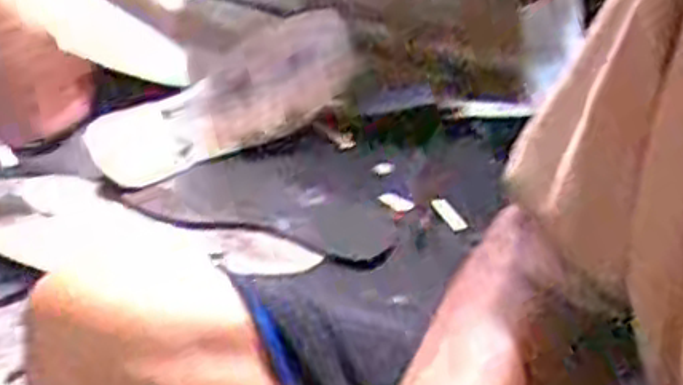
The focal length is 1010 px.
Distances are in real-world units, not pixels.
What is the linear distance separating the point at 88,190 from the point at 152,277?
97 millimetres

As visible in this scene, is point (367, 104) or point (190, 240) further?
point (367, 104)

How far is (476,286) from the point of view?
45.1 cm

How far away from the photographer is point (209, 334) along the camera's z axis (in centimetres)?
50.5

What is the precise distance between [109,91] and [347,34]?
0.681ft

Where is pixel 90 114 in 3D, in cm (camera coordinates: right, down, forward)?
(-20.4, -6.4, 81.0)

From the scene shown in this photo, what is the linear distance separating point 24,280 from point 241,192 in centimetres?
18.5

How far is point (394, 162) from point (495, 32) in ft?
0.54

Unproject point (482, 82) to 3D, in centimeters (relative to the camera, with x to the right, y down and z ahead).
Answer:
(11.9, -9.4, 88.8)

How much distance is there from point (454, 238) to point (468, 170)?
0.08 metres

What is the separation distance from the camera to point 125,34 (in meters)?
1.08

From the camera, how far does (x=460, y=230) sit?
774 millimetres

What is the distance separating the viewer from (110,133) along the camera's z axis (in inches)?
31.25

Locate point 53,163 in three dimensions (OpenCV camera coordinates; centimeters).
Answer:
(-23.8, -2.4, 81.7)

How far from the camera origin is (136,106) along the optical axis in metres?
0.80

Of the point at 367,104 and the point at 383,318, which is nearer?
the point at 383,318

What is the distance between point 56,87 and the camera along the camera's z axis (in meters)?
0.78

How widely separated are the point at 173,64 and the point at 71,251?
447 mm

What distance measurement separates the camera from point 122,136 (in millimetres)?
798

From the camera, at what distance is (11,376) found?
2.200 ft

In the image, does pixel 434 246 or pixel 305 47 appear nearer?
pixel 434 246
